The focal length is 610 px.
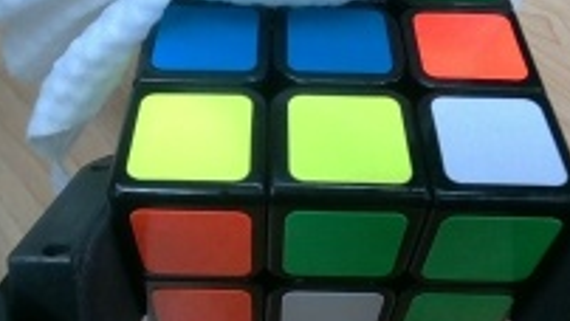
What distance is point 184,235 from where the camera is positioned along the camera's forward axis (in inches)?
2.89

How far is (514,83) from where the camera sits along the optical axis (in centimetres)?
7.8

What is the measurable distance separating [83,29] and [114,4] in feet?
0.04

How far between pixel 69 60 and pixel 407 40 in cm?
5.9

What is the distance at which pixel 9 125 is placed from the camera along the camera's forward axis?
0.19 m

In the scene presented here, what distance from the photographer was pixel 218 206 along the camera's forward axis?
0.07m

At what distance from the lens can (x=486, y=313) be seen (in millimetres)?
86

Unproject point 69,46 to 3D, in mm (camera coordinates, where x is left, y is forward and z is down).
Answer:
(39, 109, -21)

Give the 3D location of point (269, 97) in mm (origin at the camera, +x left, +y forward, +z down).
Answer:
(2, 81, -8)

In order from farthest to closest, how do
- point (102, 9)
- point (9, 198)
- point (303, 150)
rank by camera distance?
point (9, 198) > point (102, 9) > point (303, 150)

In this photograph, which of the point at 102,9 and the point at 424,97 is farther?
the point at 102,9

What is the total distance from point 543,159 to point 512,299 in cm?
2.2

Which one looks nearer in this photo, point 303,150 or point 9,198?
point 303,150

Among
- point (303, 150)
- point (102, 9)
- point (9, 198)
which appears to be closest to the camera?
point (303, 150)

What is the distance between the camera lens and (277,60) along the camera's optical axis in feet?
0.27

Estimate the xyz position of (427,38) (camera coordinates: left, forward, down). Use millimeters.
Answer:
(-19, 83, -16)

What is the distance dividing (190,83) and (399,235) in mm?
32

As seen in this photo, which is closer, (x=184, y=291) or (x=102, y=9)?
(x=184, y=291)

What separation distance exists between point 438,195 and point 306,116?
1.8 centimetres

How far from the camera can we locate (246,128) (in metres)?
0.07

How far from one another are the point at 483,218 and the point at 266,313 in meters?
0.03

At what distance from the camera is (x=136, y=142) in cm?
7.2

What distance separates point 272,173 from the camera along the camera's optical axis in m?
0.07
